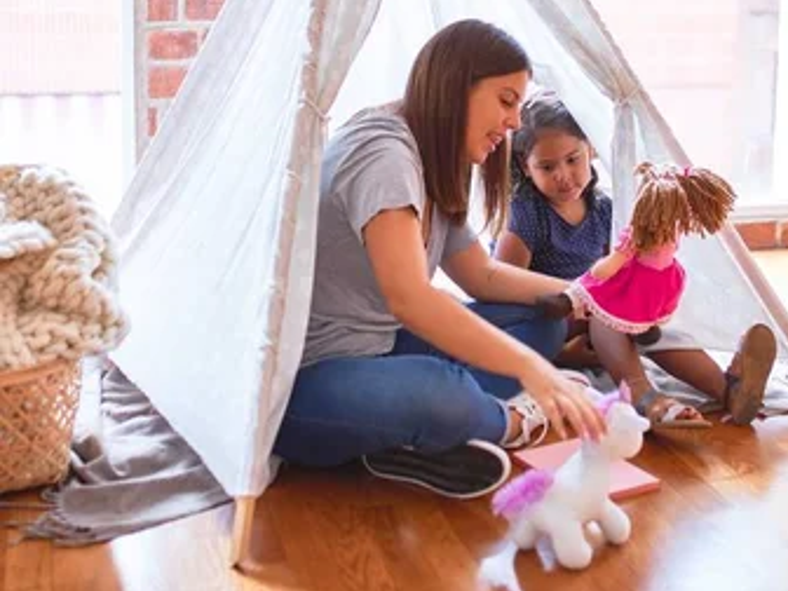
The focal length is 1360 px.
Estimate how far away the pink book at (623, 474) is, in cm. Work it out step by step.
Edge pixels: (526, 449), (653, 491)
True size ≈ 23.2 cm
Apparent size = √((653 − 526)² + (491 − 449)²) = 134 px
Depth = focal length × true size / apparent size = 1360 × 23.2 / 134 = 235.5 cm
